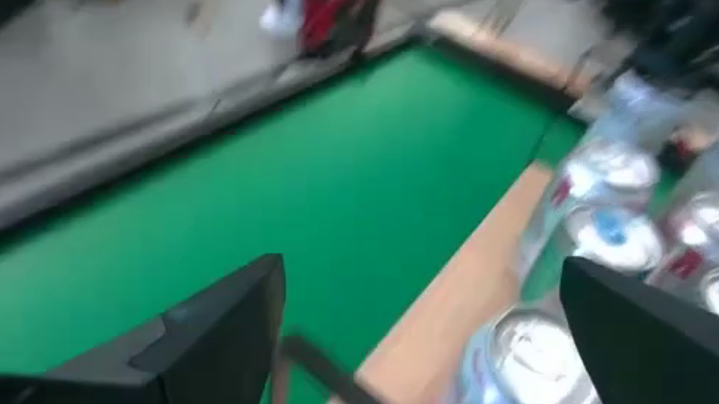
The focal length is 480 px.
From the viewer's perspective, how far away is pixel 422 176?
20.71 inches

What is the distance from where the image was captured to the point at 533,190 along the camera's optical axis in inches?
18.55

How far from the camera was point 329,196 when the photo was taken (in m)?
0.476

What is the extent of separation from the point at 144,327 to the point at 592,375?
0.082 m

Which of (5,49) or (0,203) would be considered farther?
(5,49)

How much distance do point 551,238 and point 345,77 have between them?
444 mm

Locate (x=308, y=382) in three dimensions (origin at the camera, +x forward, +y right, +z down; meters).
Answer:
(0.340, -0.035, 0.126)

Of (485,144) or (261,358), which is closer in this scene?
(261,358)

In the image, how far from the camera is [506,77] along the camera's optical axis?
2.412 feet

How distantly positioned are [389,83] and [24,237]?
0.451 m

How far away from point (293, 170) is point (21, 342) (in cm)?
26.0

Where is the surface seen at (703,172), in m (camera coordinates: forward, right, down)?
(0.360, 0.270, -0.023)

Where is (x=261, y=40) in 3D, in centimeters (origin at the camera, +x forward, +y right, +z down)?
(213.1, -43.5, -71.7)

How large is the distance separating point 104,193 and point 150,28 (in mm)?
1877

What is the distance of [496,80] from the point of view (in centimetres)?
72.6

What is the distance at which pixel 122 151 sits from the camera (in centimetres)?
45.4

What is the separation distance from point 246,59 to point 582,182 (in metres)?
1.882

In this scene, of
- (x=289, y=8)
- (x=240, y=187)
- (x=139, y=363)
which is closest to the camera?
(x=139, y=363)

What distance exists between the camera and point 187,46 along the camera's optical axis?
1997mm

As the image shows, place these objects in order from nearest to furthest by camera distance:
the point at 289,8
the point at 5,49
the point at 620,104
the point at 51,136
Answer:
the point at 620,104 < the point at 51,136 < the point at 5,49 < the point at 289,8

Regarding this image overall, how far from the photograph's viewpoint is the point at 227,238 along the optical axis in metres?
0.419

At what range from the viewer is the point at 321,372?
0.168 m

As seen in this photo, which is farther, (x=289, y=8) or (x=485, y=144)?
(x=289, y=8)
